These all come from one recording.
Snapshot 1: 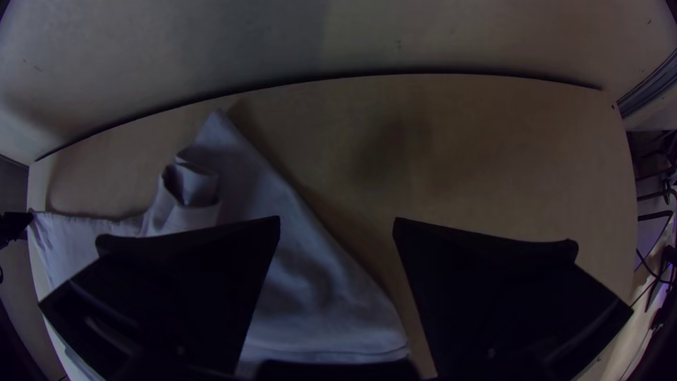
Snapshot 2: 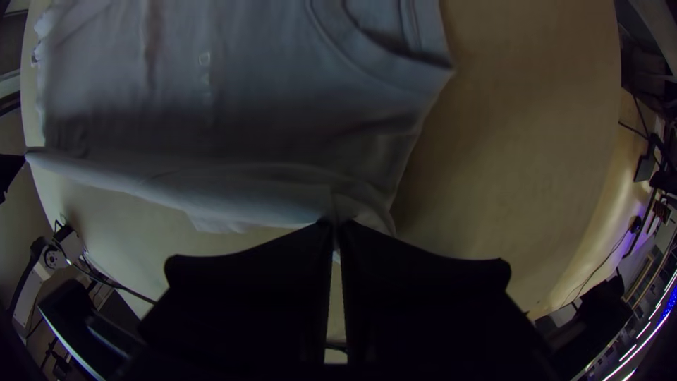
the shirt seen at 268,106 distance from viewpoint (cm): 16.0
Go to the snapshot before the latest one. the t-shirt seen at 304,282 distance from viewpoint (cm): 12.3
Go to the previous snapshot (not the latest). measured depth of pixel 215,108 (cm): 15.9
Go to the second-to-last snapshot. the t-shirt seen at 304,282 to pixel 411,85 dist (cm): 13.9
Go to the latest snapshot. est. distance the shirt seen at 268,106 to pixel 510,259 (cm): 29.6
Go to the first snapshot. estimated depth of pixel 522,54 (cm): 13.9
